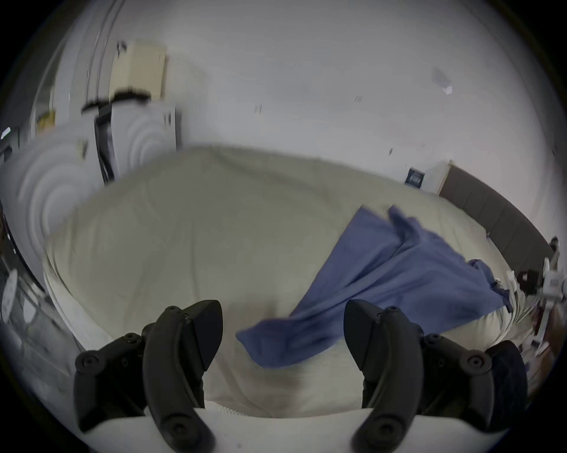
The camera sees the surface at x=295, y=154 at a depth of one thousand one hundred five millimetres.
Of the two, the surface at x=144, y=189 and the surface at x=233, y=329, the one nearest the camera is the surface at x=233, y=329.
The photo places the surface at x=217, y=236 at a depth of three hundred nineteen millimetres.
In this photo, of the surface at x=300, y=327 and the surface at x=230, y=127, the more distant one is the surface at x=230, y=127.
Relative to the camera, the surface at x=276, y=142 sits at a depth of one thousand seventy-two millimetres.
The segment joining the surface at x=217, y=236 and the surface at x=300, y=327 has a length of two hundred twenty-seven millimetres.
